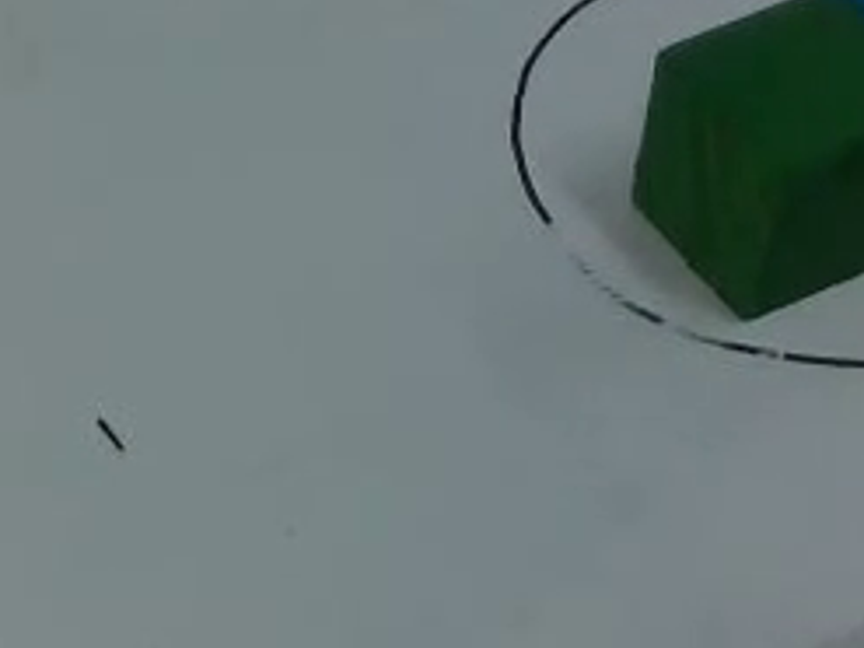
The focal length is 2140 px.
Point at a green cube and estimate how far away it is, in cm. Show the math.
Pixel: (802, 134)
Edges: (744, 20), (849, 276)
Size in pixels = √((849 - 744)² + (276 - 20)²) = 277 px
Actual size ≈ 6.6 cm
Distance = focal length · actual size / size in pixels = 2140 · 6.6 / 277 = 51.0 cm
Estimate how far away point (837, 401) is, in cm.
49.7
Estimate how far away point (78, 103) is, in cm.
58.5
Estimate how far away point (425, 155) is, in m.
0.56
